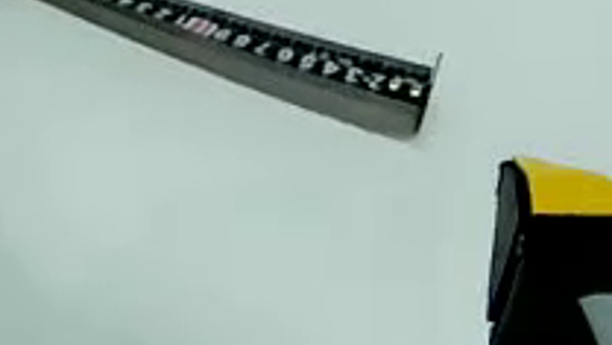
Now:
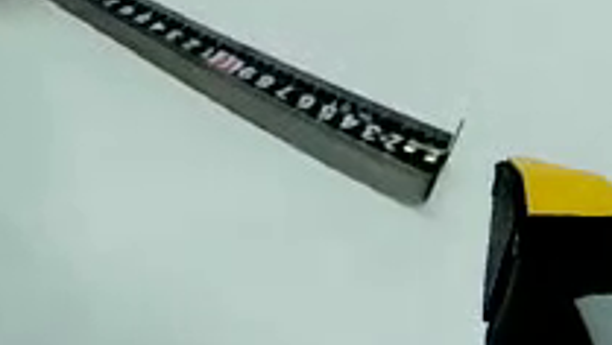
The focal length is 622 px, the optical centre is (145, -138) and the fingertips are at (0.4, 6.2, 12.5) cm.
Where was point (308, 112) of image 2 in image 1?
[289, 64]
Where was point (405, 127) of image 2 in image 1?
[386, 66]
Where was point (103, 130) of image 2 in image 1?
[85, 105]
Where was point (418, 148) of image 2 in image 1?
[402, 84]
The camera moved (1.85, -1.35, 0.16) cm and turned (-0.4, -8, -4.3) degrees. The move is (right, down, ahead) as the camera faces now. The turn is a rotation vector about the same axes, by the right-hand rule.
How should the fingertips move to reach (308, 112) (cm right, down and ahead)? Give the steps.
Match in image 1: (289, 64)
Lens distortion: too large to triangulate
Depth by eye ≈ 22.3 cm
Right of the camera ≈ 6.4 cm
Down from the camera ≈ 9.8 cm
From the fingertips = (right, down, depth) - fingertips = (6.4, 9.8, 22.3) - (0.4, 6.2, 12.5) = (6.0, 3.6, 9.8) cm
Between the fingers? no
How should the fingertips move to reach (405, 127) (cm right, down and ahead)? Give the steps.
Match in image 1: (386, 66)
Lens distortion: too large to triangulate
Depth by eye ≈ 20.7 cm
Right of the camera ≈ 9.9 cm
Down from the camera ≈ 10.1 cm
From the fingertips = (right, down, depth) - fingertips = (9.9, 10.1, 20.7) - (0.4, 6.2, 12.5) = (9.5, 3.9, 8.2) cm
Between the fingers? no
